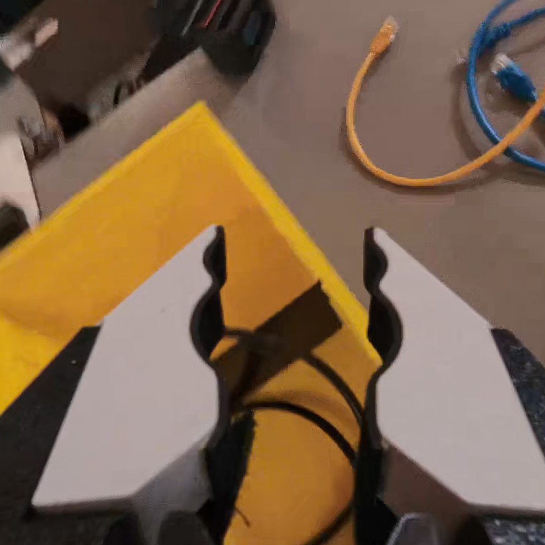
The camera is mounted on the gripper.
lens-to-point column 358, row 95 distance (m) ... 0.38
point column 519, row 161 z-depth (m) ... 0.30
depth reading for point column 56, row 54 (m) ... 0.55
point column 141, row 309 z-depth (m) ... 0.10
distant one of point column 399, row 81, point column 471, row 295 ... point column 399, row 81
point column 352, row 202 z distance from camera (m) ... 0.35
